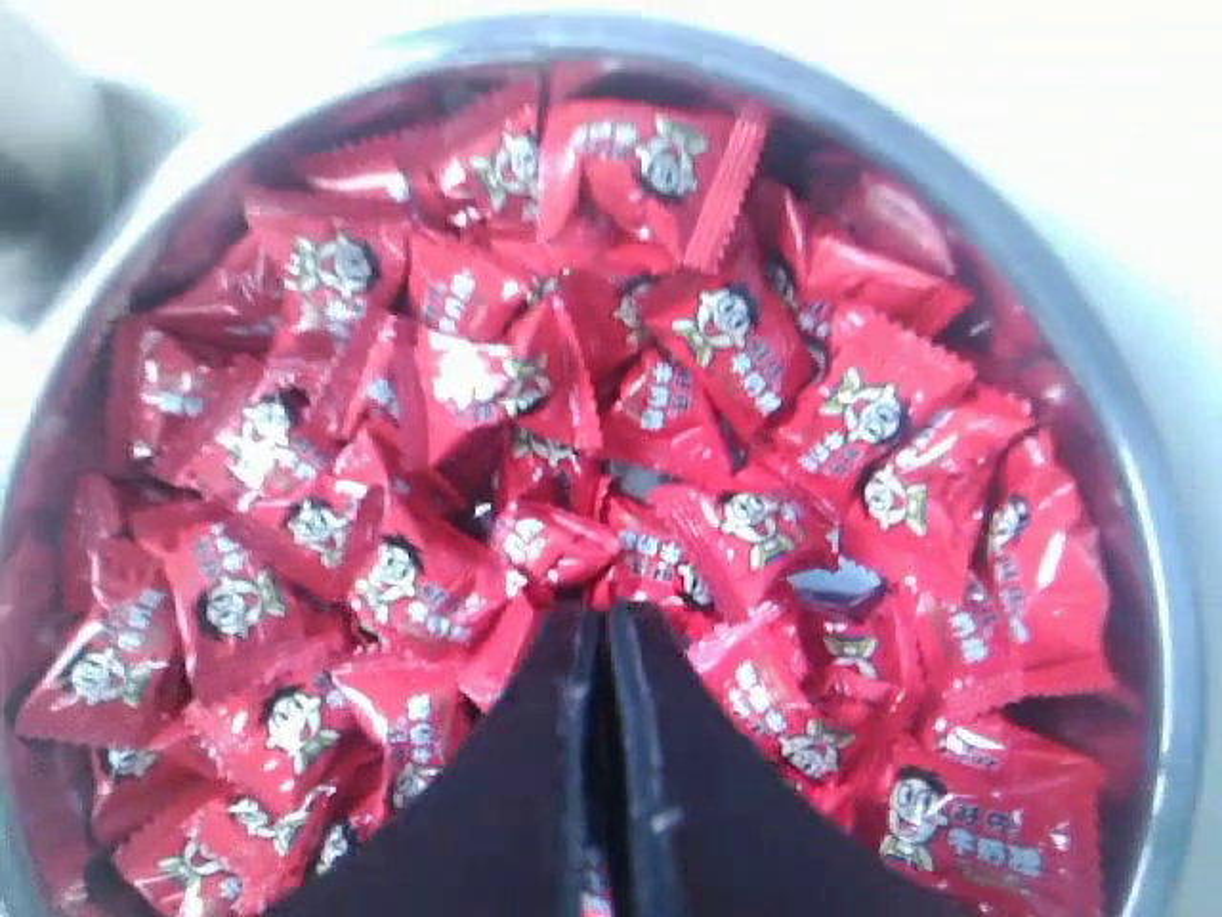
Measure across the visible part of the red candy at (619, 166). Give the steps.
True size ≈ 4.0 cm
Opposite edges: (540, 151), (745, 192)
Size in the image = sqrt((745 - 540)^2 + (192 - 151)^2) = 209 px
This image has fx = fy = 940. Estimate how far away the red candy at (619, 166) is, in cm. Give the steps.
Depth = focal length * true size / size in the image = 940 * 4.0 / 209 = 18.0 cm
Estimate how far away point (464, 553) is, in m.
0.19
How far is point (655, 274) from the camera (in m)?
0.18
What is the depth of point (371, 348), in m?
0.19
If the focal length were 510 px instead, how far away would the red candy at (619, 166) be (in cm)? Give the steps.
Depth = focal length * true size / size in the image = 510 * 4.0 / 209 = 9.8 cm
